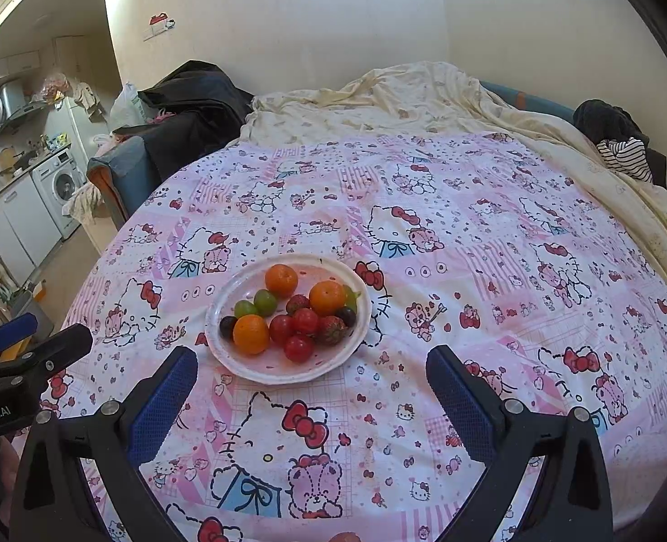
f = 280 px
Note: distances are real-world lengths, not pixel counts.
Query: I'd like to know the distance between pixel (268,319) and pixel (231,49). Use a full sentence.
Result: The distance of pixel (268,319) from pixel (231,49) is about 1569 millimetres.
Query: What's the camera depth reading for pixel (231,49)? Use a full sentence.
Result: Pixel (231,49) lies at roughly 1106 millimetres from the camera.
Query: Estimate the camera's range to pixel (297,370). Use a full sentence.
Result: In camera coordinates, pixel (297,370) has a depth of 275 millimetres.
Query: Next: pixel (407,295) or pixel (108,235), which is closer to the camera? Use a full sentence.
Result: Depth-wise, of pixel (407,295) and pixel (108,235), the nearer is pixel (407,295).
